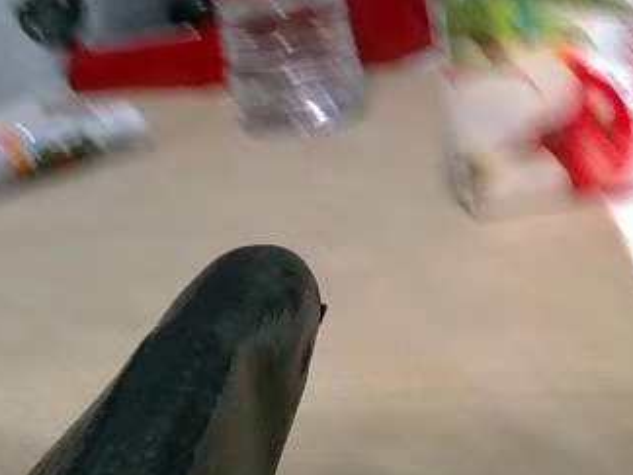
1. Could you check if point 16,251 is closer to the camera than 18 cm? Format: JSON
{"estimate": false}
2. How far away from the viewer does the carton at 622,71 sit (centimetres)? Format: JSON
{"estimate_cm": 21.3}
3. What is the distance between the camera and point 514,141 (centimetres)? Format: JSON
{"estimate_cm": 22.3}
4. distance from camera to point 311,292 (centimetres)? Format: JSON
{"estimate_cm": 10.4}
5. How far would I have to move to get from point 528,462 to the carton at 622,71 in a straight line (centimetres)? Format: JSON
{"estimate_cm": 11.9}
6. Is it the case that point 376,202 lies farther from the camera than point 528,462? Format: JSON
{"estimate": true}
